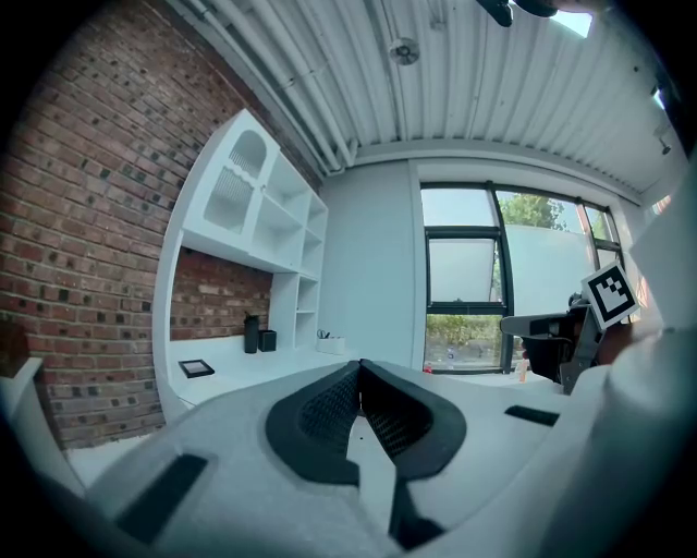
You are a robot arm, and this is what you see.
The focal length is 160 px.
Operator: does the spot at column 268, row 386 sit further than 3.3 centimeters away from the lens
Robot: Yes.
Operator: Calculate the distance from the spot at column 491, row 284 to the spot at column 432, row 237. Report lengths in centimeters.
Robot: 84.5 centimeters.
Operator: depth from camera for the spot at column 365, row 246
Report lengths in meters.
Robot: 1.544 meters.
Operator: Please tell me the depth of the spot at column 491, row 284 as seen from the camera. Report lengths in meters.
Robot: 1.487 meters.
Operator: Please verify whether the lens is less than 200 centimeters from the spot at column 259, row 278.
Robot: Yes.
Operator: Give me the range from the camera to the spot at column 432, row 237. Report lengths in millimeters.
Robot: 1691 millimeters.
